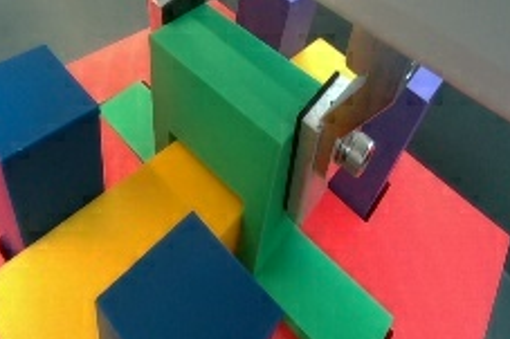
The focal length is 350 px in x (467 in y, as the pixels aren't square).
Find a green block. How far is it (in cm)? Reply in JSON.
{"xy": [333, 315], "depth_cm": 13.7}
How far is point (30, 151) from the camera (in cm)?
9.3
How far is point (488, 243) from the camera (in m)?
0.187
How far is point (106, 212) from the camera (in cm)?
11.8
